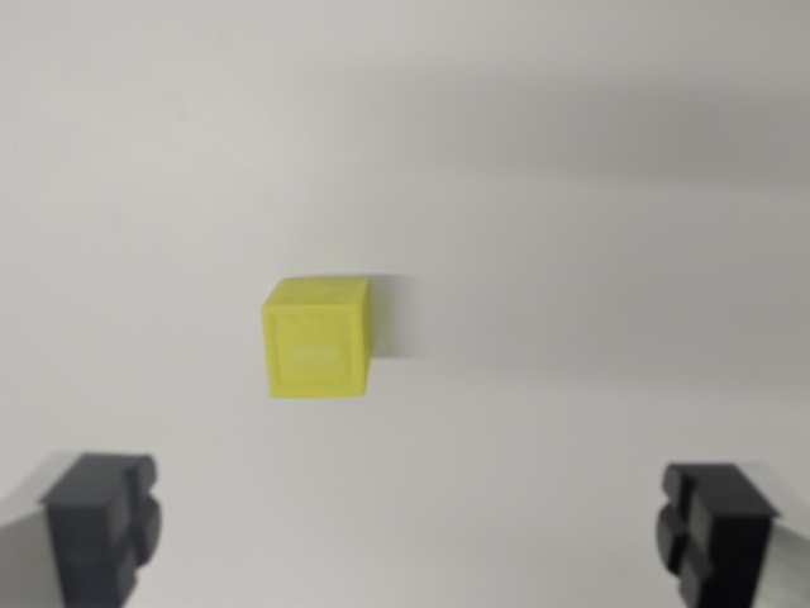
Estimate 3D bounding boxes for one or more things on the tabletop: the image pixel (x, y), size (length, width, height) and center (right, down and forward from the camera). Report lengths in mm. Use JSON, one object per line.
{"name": "yellow cube", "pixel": [317, 332], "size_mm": [57, 56, 54], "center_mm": [-47, 17, 375]}

